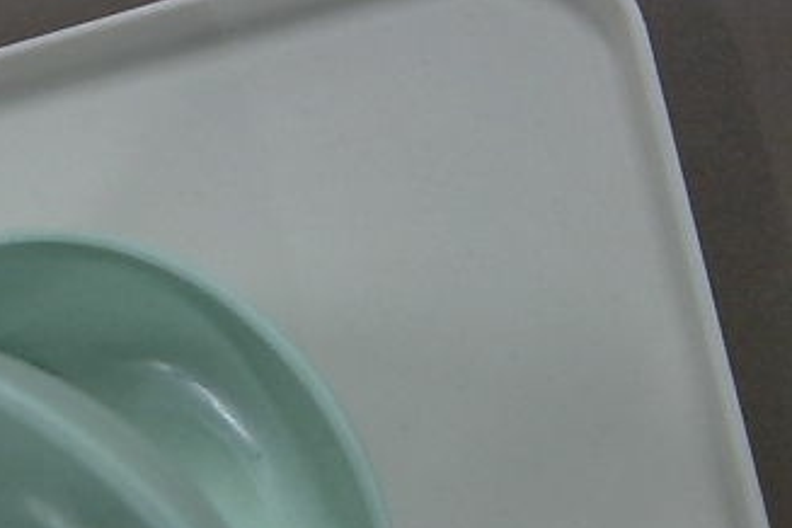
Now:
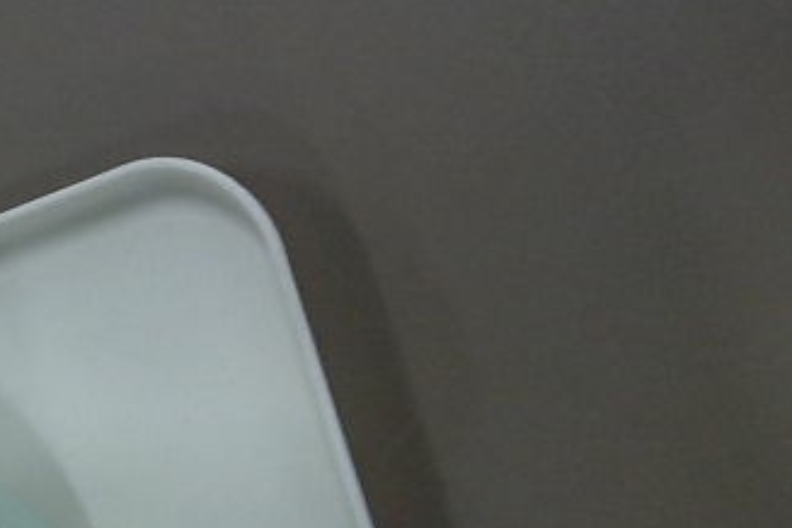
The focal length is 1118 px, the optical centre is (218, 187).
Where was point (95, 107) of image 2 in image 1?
out of view
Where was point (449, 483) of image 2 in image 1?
out of view
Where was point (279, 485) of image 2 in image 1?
[593, 345]
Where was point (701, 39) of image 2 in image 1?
out of view
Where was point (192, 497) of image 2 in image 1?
[468, 353]
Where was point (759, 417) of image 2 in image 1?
out of view
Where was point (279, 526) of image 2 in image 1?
[586, 398]
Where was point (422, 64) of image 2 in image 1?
out of view
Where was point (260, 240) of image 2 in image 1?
[602, 33]
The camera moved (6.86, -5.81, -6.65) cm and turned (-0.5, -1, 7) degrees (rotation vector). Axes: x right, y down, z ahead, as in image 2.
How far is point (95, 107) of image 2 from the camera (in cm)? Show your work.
Match in image 1: out of view, so can't triangulate
Depth by eye ≈ 31.8 cm
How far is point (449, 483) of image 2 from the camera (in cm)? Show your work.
Match in image 1: out of view, so can't triangulate
Depth by eye ≈ 28.3 cm
